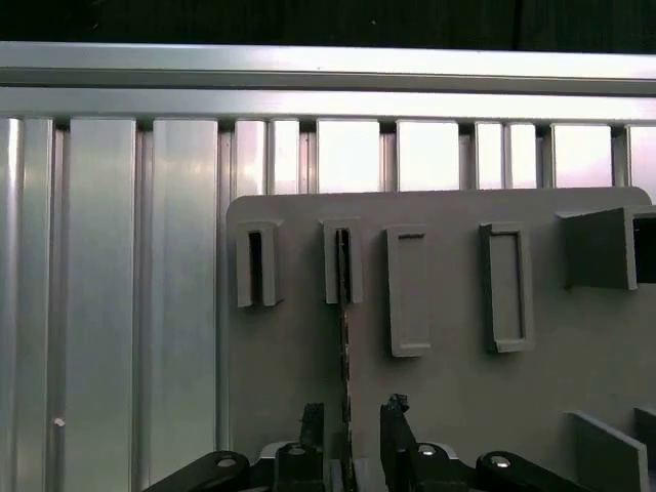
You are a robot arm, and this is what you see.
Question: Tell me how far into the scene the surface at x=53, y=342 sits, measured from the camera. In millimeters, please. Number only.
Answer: 190

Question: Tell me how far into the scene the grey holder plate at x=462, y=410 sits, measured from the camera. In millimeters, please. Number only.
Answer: 191

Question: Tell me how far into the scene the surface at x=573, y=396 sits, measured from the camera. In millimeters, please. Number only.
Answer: 193

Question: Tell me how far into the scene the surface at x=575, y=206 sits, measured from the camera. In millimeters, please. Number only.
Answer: 196

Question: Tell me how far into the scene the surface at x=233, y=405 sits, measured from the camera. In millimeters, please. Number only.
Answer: 188

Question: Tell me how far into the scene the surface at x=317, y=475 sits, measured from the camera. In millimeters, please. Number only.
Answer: 106

